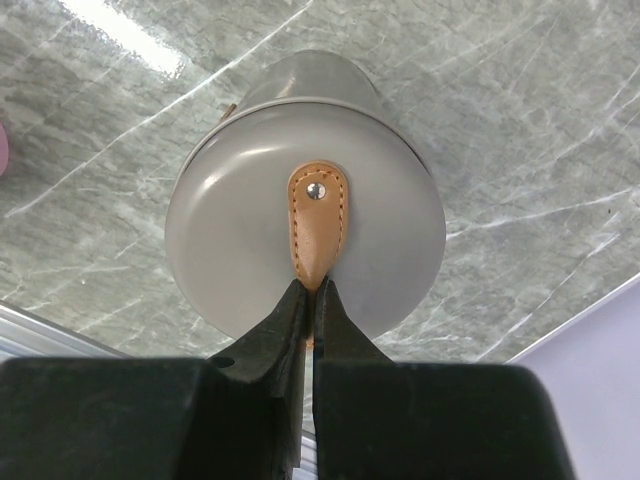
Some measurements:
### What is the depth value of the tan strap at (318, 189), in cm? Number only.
12.4

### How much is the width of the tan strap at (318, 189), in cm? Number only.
1.9

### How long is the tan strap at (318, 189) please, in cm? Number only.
4.3

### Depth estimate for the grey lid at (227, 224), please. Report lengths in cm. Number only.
13.4

